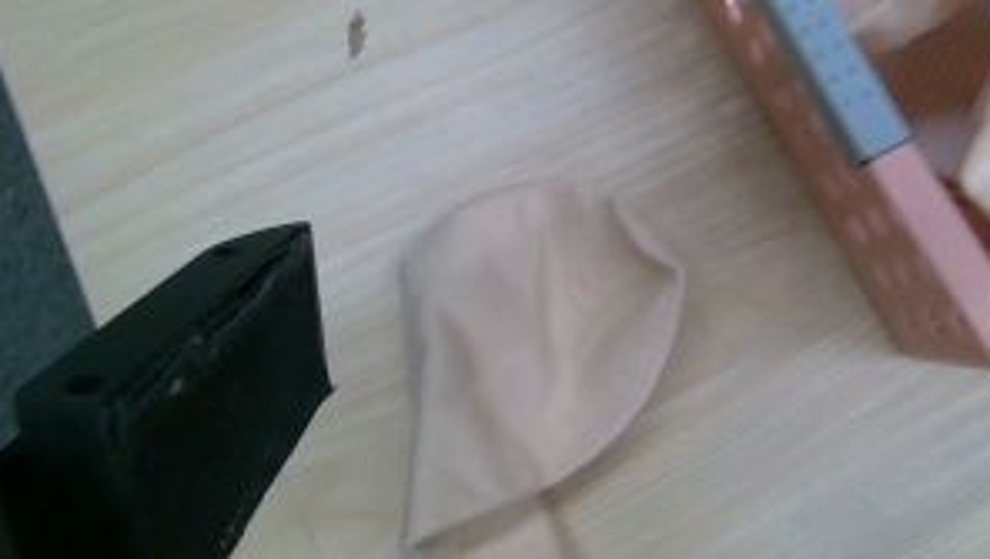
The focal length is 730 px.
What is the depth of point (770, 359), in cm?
22.5
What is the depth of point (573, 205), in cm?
23.2
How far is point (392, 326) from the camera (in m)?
0.226
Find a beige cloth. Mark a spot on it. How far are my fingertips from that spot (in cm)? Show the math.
Where the fingertips would meet: pixel (657, 262), depth ≈ 11.4 cm
Beige cloth: pixel (543, 279), depth ≈ 22.9 cm
Forward = object depth − fingertip depth = 22.9 − 11.4 = 11.5 cm
Right of the fingertips ≈ -2.6 cm
Down from the fingertips ≈ 1.3 cm
Straight-line distance = √(forward² + right² + down²) = √(11.5² + (-2.6)² + 1.3²) = 11.9 cm
